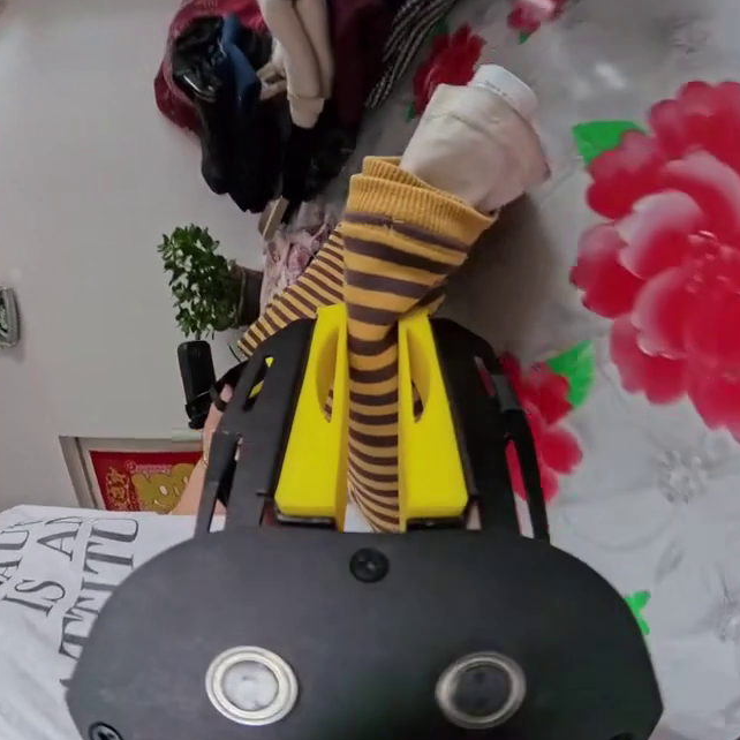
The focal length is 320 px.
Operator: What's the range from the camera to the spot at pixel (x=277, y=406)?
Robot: About 0.082 metres from the camera.
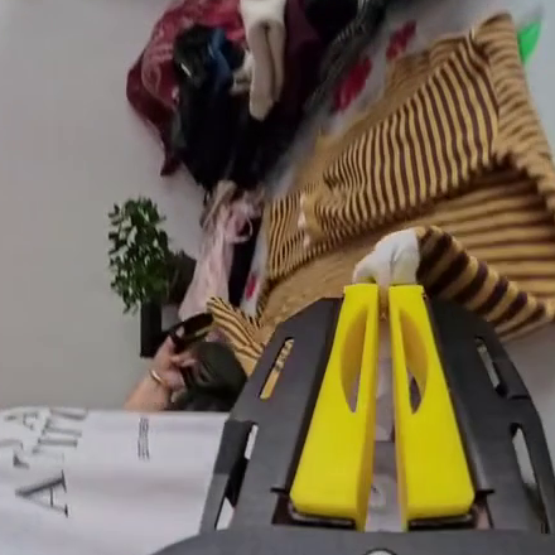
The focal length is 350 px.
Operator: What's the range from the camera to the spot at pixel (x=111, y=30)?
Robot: About 1.488 metres from the camera.
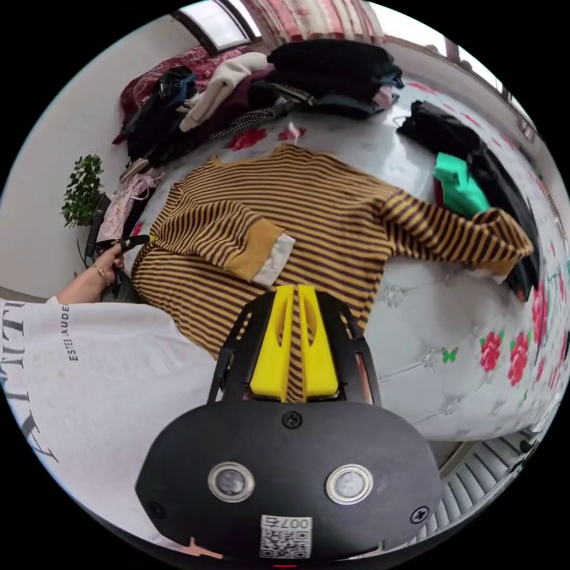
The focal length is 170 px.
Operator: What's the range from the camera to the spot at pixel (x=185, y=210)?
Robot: About 0.314 metres from the camera.
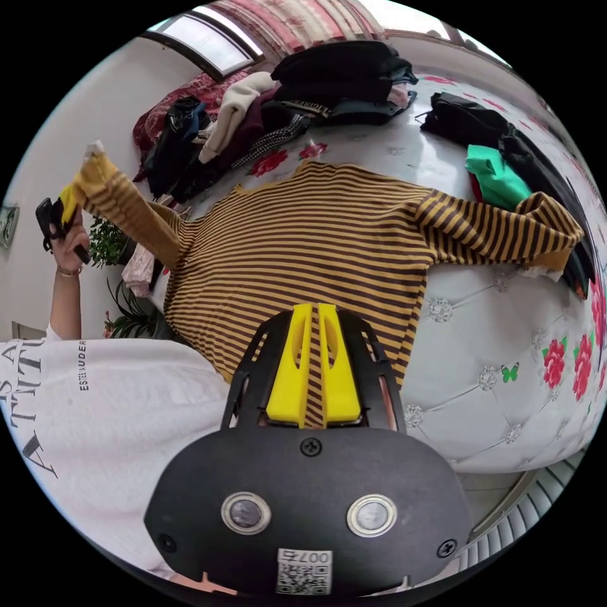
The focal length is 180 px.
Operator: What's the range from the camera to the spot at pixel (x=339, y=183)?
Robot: About 0.245 metres from the camera.
